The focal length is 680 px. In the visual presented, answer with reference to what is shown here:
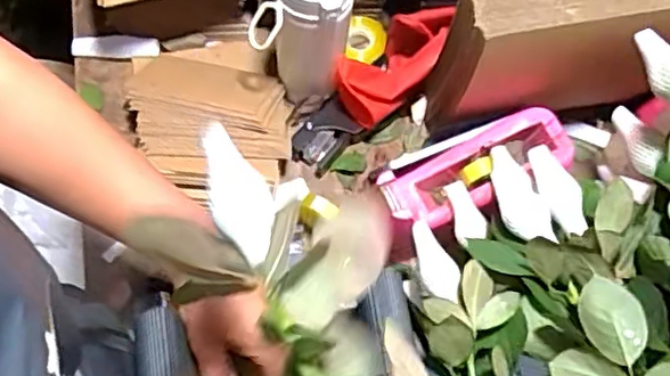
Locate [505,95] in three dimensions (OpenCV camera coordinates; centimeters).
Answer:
(16.9, -9.2, 67.8)

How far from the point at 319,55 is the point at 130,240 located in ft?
1.102

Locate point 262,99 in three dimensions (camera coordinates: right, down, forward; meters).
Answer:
(-0.075, -0.091, 0.707)

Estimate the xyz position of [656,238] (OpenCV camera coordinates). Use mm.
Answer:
(235, 37, 500)

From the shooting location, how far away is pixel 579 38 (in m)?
0.577

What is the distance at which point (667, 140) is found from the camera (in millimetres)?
521

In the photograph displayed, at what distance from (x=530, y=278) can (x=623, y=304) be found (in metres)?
0.072

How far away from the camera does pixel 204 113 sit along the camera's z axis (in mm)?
678

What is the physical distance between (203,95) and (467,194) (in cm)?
28.2

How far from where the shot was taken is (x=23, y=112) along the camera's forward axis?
0.462 m

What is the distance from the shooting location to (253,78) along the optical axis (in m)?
0.725

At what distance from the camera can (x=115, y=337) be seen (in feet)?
1.618

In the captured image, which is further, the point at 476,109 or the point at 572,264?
the point at 476,109

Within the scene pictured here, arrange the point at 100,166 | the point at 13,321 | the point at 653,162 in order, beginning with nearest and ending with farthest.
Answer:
1. the point at 13,321
2. the point at 100,166
3. the point at 653,162

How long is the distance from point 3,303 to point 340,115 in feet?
1.686

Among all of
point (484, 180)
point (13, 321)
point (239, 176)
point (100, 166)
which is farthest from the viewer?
point (484, 180)

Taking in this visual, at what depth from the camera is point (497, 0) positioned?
560mm

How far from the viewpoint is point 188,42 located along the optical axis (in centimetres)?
78.3

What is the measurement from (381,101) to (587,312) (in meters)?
0.306

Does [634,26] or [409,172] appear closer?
[634,26]

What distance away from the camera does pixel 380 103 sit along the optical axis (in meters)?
0.703

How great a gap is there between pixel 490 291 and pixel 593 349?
86 mm

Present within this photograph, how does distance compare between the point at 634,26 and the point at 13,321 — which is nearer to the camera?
the point at 13,321
